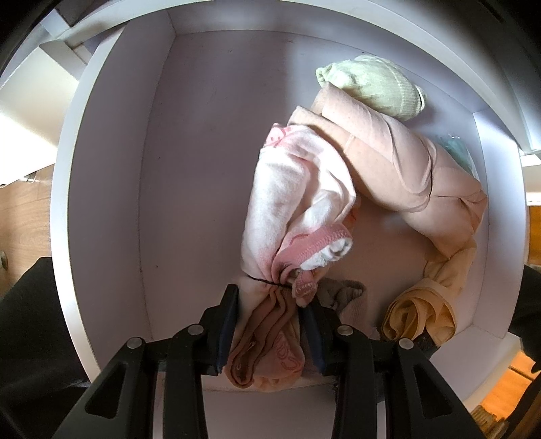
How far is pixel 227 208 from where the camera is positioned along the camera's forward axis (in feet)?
0.48

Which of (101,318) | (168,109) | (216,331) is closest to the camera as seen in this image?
(216,331)

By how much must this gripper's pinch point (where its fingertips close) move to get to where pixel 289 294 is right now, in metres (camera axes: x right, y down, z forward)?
(0.010, -0.005, -0.032)

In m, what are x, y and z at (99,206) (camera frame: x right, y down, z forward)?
(-0.118, -0.019, 0.107)

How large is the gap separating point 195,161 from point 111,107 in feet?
0.28

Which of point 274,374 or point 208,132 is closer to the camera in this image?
point 274,374

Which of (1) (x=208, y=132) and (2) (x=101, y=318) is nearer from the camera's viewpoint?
(2) (x=101, y=318)

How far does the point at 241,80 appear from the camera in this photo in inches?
5.62

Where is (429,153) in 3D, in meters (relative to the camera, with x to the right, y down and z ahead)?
(0.111, -0.056, 0.105)

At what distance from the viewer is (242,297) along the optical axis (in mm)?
98

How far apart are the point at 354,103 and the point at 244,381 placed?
17.0 centimetres

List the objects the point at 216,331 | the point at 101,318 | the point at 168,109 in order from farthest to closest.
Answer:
1. the point at 168,109
2. the point at 101,318
3. the point at 216,331

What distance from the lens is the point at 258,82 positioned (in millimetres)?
144

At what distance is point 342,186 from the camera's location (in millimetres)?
93

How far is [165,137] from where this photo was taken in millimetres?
142

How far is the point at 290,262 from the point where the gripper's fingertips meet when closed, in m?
0.04

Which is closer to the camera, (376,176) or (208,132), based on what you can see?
(376,176)

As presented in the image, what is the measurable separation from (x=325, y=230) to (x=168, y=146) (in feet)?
0.45

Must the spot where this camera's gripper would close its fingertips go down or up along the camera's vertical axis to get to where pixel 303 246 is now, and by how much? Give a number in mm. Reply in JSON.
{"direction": "up", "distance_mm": 29}

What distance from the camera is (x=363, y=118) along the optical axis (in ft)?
0.32

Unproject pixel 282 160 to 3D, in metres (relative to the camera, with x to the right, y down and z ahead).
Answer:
(0.006, -0.034, 0.092)

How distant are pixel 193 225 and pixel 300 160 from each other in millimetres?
93

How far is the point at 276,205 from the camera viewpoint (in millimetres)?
91

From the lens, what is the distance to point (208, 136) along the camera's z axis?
145 millimetres

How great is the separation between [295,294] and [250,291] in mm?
22

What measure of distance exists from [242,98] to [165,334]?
20.6 cm

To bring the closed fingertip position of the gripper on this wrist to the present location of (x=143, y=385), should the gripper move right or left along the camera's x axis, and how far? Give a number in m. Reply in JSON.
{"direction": "left", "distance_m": 0.044}
